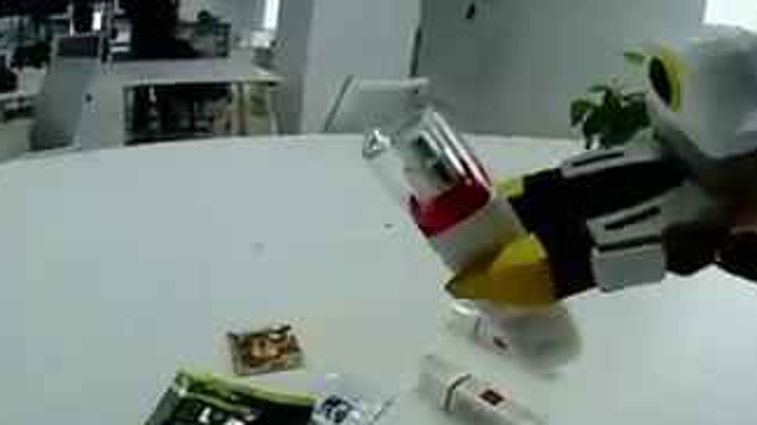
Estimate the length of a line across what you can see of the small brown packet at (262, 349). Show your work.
Physical span ≈ 6.1 cm
Edges: (232, 355), (297, 344)
Span in the image = √((297 - 232)² + (355 - 344)²) = 66 px
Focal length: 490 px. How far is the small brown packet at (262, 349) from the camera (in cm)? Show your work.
Distance = focal length × physical span / span in the image = 490 × 6.1 / 66 = 45.3 cm
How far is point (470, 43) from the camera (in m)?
3.388
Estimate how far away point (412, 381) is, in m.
0.423
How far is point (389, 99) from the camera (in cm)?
143.5
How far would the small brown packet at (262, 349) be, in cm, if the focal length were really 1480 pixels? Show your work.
Distance = focal length × physical span / span in the image = 1480 × 6.1 / 66 = 136.8 cm
